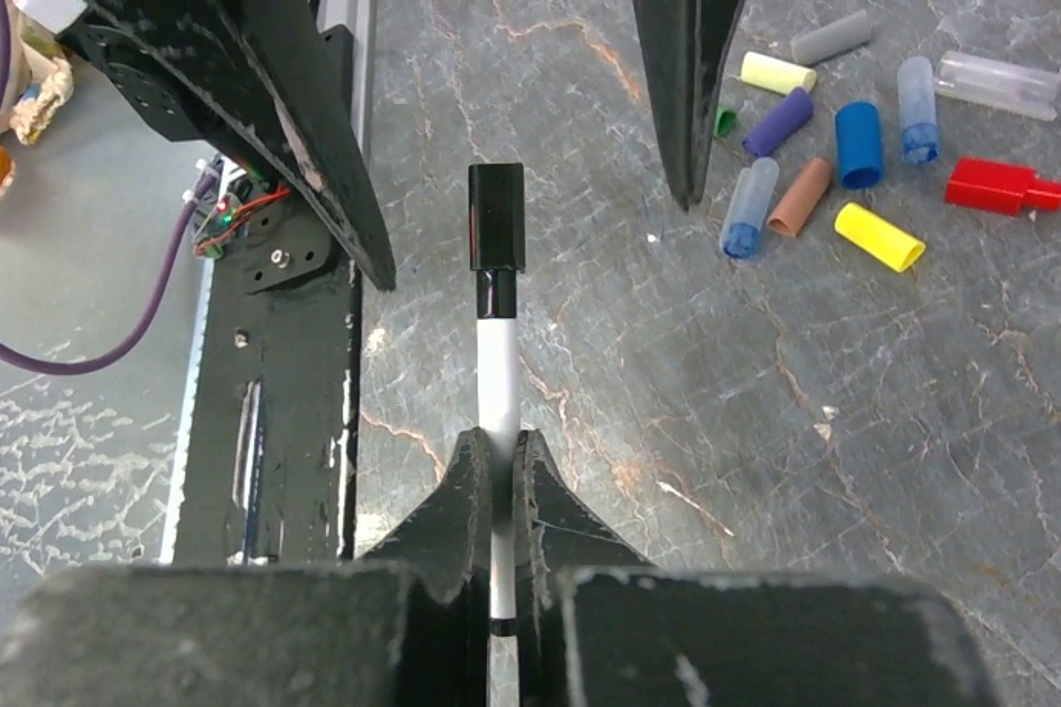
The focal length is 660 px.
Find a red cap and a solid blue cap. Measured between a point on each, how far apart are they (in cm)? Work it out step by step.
Red cap: at (997, 187), depth ~ 22.5 cm
Solid blue cap: at (858, 126), depth ~ 25.2 cm
Gap across the image ~ 4.6 cm
Depth gap = 25.2 - 22.5 = 2.7 cm
Distance = sqrt(gap across the image**2 + depth gap**2) = sqrt(4.6**2 + 2.7**2) = 5.3 cm
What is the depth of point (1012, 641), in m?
0.191
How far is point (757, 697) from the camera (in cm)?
3.0
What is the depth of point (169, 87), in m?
0.318
